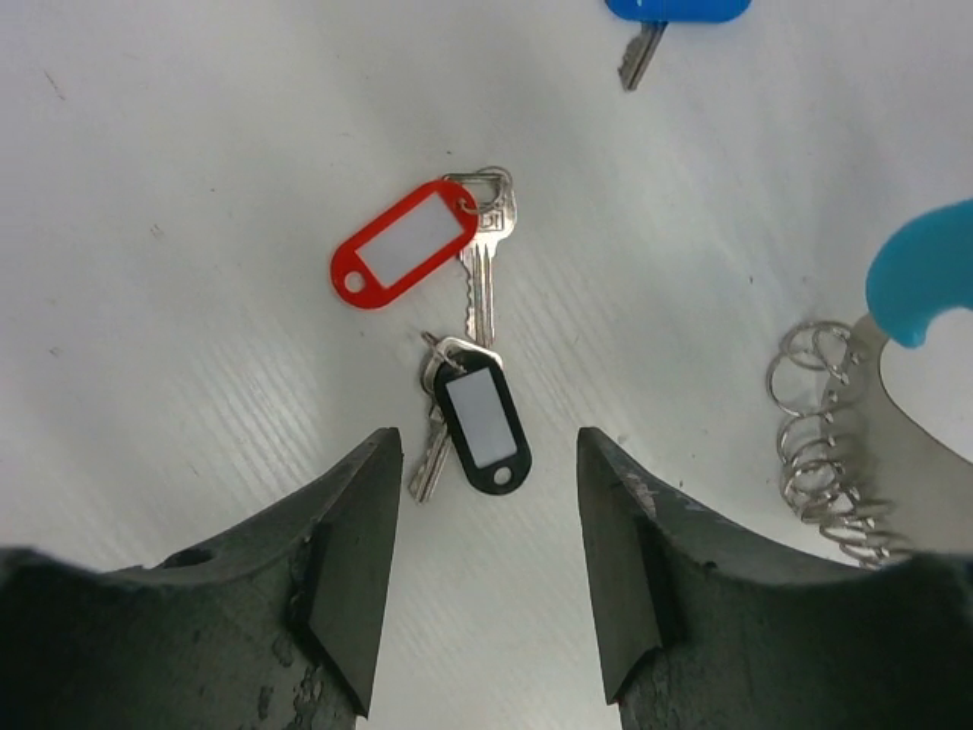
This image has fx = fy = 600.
[request] If the goal is clearance from the red-tagged key at 431,224, is the correct sideways move for the gripper right or left?
(A) right (B) left
[reply] (A) right
[request] in the picture, is the red-tagged key at 431,224 down or up relative to the black-tagged key at 475,399?
(A) down (B) up
[reply] (B) up
[request] After a forward step of 4 centimetres, would the gripper's fingertips sit short of the black-tagged key at 475,399?
(A) Yes (B) No
[reply] (B) No
